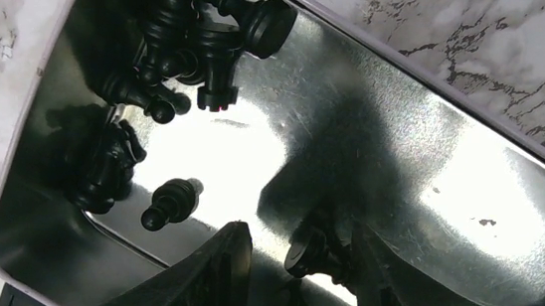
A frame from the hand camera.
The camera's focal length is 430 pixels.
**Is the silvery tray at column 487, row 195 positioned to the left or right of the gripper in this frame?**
right

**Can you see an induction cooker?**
No.

